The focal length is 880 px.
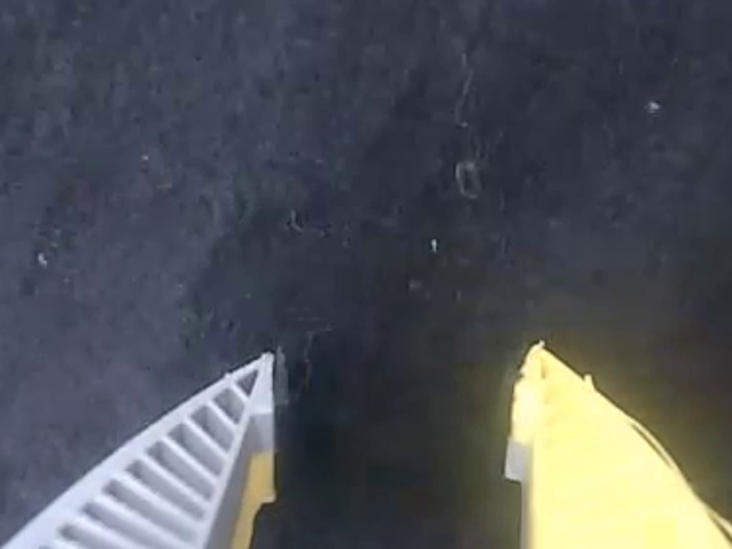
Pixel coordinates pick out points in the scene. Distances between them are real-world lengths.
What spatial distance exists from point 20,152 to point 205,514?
3.00 inches

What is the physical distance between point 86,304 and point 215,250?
0.02 metres

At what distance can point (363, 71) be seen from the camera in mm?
138

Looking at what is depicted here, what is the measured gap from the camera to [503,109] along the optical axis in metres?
0.14

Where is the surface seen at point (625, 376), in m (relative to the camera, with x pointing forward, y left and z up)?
(0.134, -0.040, -0.016)

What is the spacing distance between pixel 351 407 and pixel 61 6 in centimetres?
8.0

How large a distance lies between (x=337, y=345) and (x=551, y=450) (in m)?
0.04

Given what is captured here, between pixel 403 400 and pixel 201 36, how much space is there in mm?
66

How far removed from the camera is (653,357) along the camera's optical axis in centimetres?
13.4

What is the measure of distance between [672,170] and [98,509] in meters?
0.09

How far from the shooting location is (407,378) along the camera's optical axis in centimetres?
13.8

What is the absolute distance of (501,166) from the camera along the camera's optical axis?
13.6 centimetres

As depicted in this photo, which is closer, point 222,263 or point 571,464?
point 571,464

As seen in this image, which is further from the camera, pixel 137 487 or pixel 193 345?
pixel 193 345

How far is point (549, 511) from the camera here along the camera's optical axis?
0.312 ft

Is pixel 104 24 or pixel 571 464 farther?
pixel 104 24

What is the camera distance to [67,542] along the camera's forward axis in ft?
0.31

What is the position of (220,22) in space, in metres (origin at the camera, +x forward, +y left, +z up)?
(0.141, 0.023, 0.040)

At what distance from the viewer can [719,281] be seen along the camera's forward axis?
0.13 meters

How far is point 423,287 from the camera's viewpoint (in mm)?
138

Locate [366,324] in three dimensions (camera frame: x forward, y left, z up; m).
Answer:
(0.139, 0.000, -0.008)
